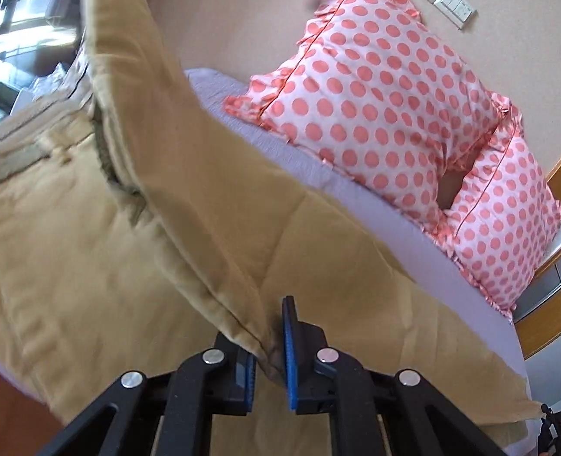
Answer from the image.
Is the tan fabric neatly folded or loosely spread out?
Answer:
It is loosely spread out.
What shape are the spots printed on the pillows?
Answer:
The spots are round.
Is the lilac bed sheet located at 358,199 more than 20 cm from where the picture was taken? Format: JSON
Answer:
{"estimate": true}
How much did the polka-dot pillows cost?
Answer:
Can't tell from the photo.
